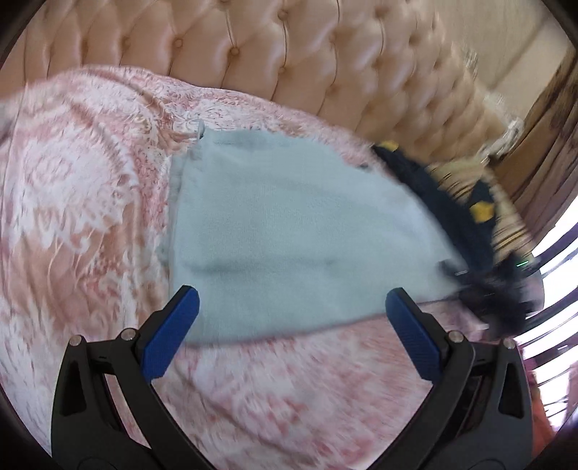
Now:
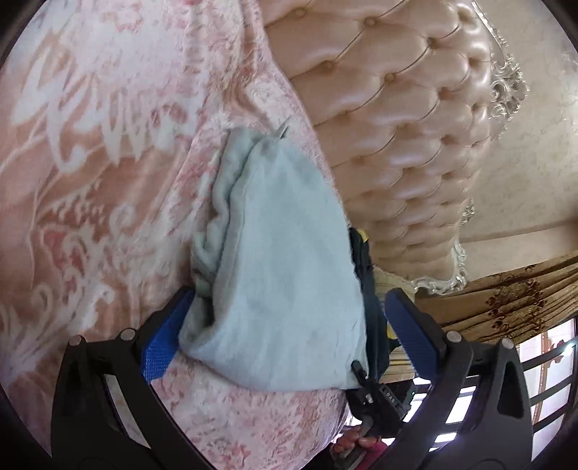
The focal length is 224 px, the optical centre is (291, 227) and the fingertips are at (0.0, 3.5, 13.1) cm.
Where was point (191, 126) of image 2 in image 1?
[134, 178]
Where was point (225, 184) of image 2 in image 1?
[172, 202]
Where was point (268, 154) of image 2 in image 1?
[196, 157]
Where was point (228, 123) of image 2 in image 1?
[170, 161]
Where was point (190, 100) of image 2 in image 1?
[124, 167]
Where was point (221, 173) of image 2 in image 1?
[170, 197]
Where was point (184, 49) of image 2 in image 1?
[106, 150]
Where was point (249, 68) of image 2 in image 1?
[165, 116]
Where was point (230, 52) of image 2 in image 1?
[142, 120]
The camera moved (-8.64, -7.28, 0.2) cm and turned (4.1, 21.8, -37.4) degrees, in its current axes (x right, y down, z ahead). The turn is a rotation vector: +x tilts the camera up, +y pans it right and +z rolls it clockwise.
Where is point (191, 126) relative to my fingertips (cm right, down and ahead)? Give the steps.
Match in image 1: (134, 178)
Lens distortion: too large to triangulate
Depth by eye ≈ 13.0 cm
Right of the camera ≈ -6.8 cm
Down from the camera ≈ -6.9 cm
From the fingertips = (right, down, depth) - fingertips = (-6.8, -6.9, 13.0) - (0.0, 3.5, 13.1) = (-6.8, -10.4, -0.1) cm
Between the fingers? no
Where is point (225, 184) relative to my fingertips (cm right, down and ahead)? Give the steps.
Match in image 1: (172, 202)
Lens distortion: large, but it has little effect on this depth
Corrected for the turn = (172, 202) rotated by (-4.1, -21.8, 37.4) degrees = (92, 93)
Shift in x = 92 - 225 = -133 px
Pixels from centre = 92 - 291 = -199 px
Depth = (focal length × move right - pixels from centre × move ahead) / shift = (224 × (-8.64) - (-199) × 0.2) / (-133) = (-1935.36 - (-39.8)) / (-133) = -1895.56 / (-133) = 14.3 cm
Right of the camera ≈ -4.4 cm
Down from the camera ≈ -2.9 cm
From the fingertips = (right, down, depth) - fingertips = (-4.4, -2.9, 14.3) - (0.0, 3.5, 13.1) = (-4.4, -6.4, 1.2) cm
Between the fingers? no
